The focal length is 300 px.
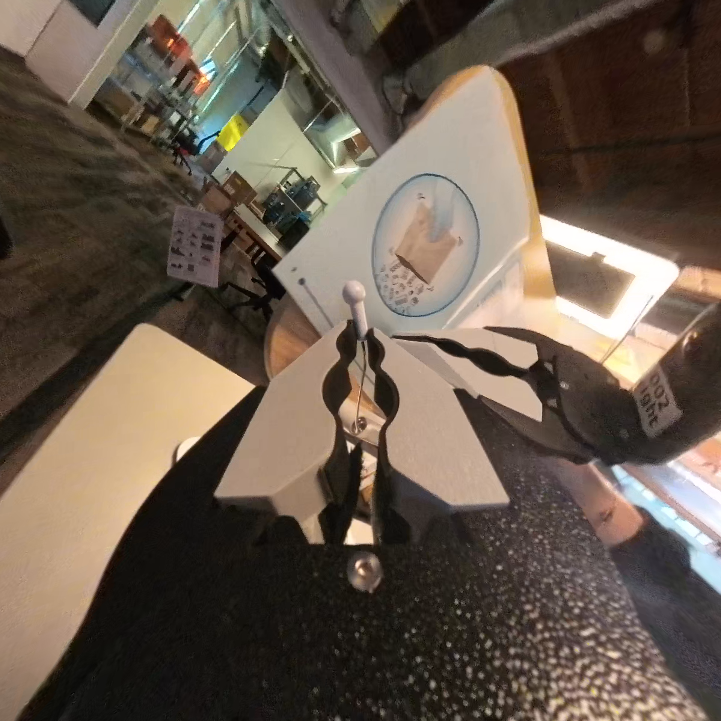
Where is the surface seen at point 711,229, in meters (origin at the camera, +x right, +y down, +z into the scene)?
(2.511, -0.939, 2.164)

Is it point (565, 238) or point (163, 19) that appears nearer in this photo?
point (565, 238)

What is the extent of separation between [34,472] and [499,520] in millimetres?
269

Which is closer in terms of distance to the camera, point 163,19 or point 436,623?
point 436,623

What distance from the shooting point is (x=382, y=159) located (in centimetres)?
15.4

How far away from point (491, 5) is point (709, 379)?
312.9 centimetres

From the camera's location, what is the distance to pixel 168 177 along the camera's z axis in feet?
14.137

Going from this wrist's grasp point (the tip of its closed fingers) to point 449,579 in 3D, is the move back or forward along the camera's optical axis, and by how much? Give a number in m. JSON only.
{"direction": "back", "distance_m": 0.104}

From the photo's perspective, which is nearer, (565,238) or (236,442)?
(236,442)

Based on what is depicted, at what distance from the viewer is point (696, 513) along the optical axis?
4.555 m

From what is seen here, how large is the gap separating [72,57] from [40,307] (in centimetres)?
389.1

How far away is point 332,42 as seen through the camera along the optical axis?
365.7cm

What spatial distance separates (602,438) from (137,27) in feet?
17.982

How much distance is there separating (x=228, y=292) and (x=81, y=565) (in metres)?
3.042

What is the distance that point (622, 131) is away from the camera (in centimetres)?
257.2

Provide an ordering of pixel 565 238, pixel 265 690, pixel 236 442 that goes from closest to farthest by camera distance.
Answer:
1. pixel 265 690
2. pixel 236 442
3. pixel 565 238

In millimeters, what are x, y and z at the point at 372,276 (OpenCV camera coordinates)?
(7, -47, 172)

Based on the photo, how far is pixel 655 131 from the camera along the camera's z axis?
2.383 m

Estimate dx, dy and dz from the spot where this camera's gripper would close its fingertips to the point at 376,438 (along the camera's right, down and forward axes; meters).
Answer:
(0.010, 0.065, 0.042)

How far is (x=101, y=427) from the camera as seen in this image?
0.243 m

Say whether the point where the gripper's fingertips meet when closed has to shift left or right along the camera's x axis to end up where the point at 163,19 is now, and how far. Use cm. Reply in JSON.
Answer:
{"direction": "left", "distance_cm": 244.6}

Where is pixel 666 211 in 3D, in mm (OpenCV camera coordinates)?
(2505, -1218, 2474)

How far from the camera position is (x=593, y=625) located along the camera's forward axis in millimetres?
46

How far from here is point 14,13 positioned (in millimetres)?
2672

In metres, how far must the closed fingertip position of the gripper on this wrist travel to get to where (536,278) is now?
0.230

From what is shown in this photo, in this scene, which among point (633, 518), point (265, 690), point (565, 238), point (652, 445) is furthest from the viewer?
point (565, 238)
